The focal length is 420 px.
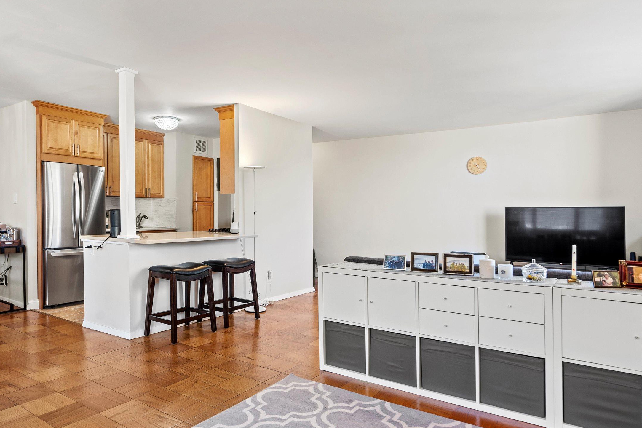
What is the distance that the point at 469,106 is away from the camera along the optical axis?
222 inches

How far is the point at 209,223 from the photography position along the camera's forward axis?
775cm

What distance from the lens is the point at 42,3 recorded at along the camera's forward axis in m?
2.64

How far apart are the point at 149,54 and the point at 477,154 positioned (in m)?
5.22

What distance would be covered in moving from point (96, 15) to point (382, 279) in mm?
2649

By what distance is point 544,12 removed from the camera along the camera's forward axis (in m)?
3.04

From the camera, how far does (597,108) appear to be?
5864mm

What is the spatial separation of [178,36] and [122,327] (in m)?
2.68

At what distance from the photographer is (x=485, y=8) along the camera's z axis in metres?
2.97

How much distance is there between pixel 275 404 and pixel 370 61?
2.95 m

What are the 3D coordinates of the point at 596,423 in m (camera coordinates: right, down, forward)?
(1.38, 1.06, 2.24)

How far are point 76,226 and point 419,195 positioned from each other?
17.5 feet

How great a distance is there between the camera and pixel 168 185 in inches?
276

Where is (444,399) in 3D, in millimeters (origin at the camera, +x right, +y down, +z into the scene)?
(744, 1139, 2640)

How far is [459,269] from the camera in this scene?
2.73 meters

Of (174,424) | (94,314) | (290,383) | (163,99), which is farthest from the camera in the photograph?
(163,99)

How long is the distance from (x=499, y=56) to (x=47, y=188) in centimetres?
520

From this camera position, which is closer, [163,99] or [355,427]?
[355,427]

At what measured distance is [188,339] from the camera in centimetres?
388

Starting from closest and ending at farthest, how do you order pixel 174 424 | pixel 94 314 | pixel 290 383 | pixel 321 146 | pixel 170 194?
1. pixel 174 424
2. pixel 290 383
3. pixel 94 314
4. pixel 170 194
5. pixel 321 146

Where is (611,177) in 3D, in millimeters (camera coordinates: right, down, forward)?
(3887, -476, 6109)

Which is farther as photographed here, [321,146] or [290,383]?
[321,146]

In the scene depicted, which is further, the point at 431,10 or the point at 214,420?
the point at 431,10
